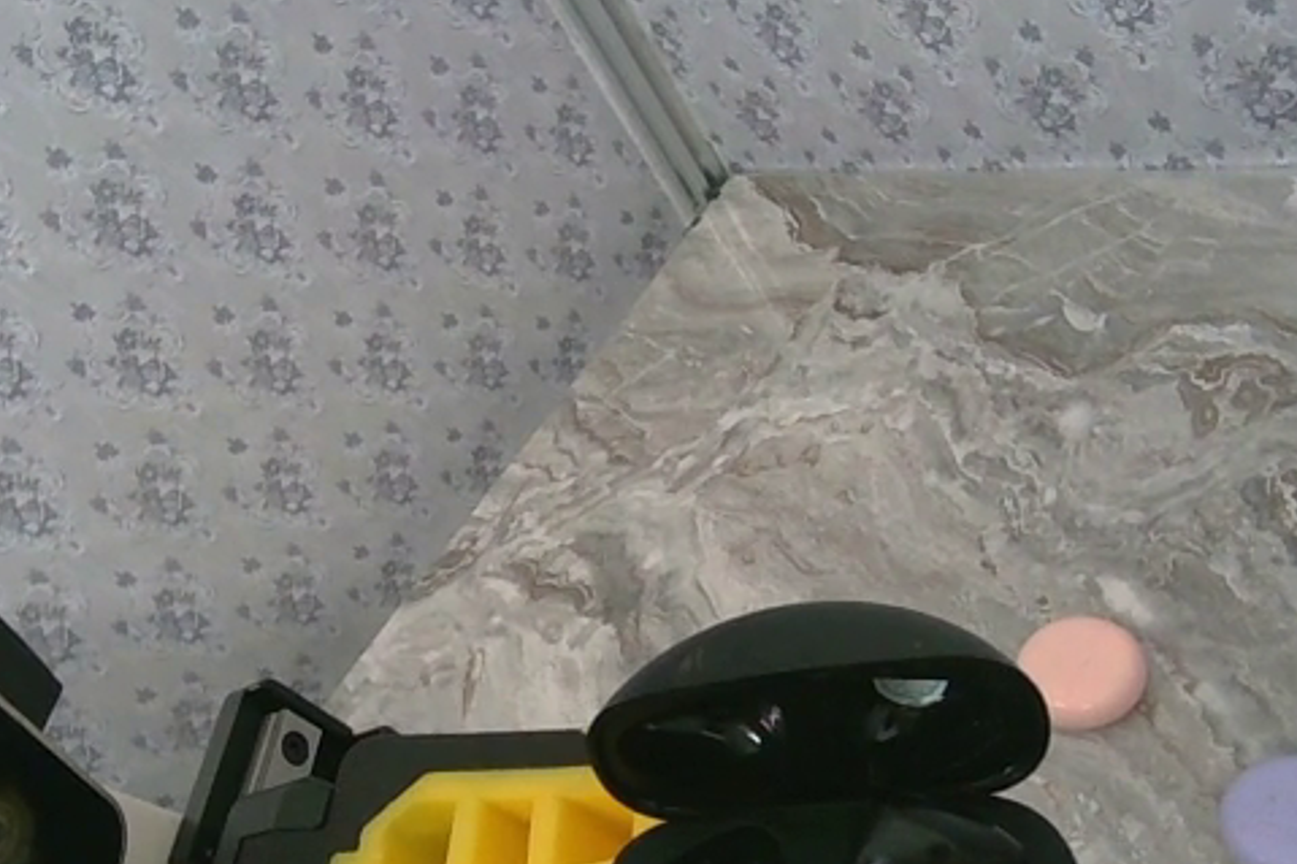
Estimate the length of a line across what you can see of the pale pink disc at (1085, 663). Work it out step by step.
True span ≈ 4.8 cm
Edge pixels: (1060, 619), (1118, 720)
Apparent span = √((1118 − 1060)² + (720 − 619)²) = 116 px
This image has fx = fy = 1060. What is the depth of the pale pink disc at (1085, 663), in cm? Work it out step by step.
Depth = focal length × true span ÷ apparent span = 1060 × 4.8 ÷ 116 = 43.9 cm
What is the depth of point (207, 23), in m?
0.638
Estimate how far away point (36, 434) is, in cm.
64.6
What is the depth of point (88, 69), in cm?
60.6
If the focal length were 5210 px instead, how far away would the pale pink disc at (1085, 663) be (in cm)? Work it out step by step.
Depth = focal length × true span ÷ apparent span = 5210 × 4.8 ÷ 116 = 215.6 cm
